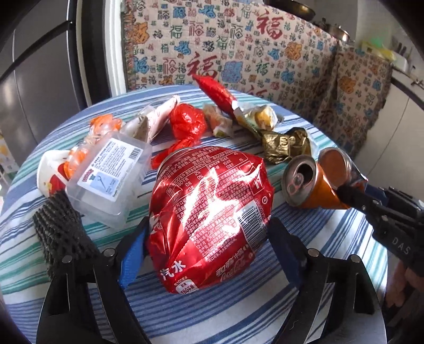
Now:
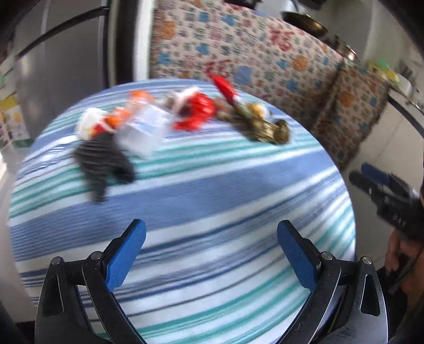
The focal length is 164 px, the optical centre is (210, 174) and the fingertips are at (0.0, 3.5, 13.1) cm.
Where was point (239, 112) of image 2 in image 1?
[239, 123]
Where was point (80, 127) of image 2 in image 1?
[37, 180]
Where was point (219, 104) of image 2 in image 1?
[212, 115]
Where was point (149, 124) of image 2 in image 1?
[109, 176]
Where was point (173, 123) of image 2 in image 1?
[152, 156]
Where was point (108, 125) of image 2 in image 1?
[64, 176]
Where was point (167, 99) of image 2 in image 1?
[141, 120]
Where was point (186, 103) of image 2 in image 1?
[166, 122]
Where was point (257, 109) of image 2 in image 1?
[264, 116]
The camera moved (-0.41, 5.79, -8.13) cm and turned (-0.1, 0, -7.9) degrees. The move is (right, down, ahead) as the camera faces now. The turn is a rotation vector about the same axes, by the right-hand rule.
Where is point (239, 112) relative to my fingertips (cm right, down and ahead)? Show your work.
Match in image 1: (239, 123)
Lens distortion: too large to triangulate
Depth by eye ≈ 29.5 cm
Right of the camera ≈ 5.5 cm
Down from the camera ≈ -12.1 cm
From the fingertips = (right, down, depth) - fingertips = (5.5, -12.1, 29.5) - (0.0, 3.5, 13.1) = (5.5, -15.6, 16.4) cm
Between the fingers? no
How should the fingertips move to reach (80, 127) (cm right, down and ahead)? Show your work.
Match in image 1: (37, 180)
Lens distortion: too large to triangulate
Depth by eye ≈ 20.9 cm
Right of the camera ≈ -22.8 cm
Down from the camera ≈ -8.3 cm
From the fingertips = (right, down, depth) - fingertips = (-22.8, -8.3, 20.9) - (0.0, 3.5, 13.1) = (-22.8, -11.8, 7.8) cm
Between the fingers? no
